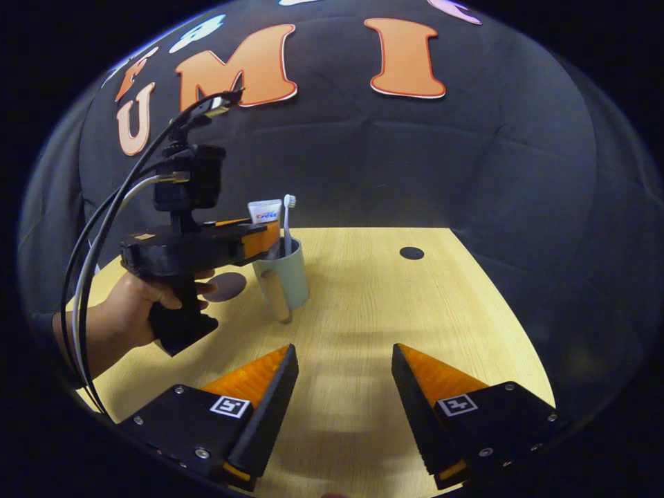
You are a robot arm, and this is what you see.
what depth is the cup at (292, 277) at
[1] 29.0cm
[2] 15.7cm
1
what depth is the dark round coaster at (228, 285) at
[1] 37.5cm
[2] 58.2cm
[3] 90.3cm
1
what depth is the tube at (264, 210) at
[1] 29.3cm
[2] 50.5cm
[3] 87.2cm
1
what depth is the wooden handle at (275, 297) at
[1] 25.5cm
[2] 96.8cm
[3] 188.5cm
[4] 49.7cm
1
